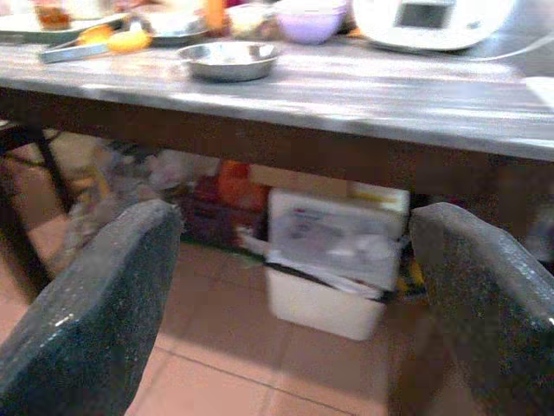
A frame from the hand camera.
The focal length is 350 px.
Query: If you stretched a string from the spot at (514, 73) straight to the spot at (322, 307), how long would it be in mm? Reply in plain English.
Result: approx 648 mm
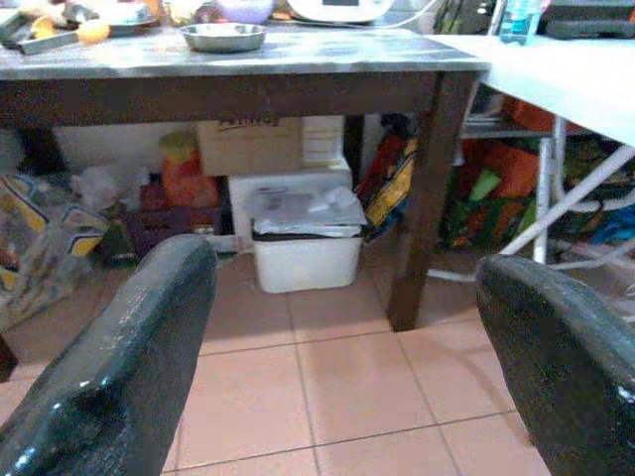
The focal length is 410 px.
Query: If you stretched a string from the spot at (564, 445) straight to the white lidded plastic bin @ (304, 244), how long would it be in mm? Reply in plain English.
Result: approx 1032 mm
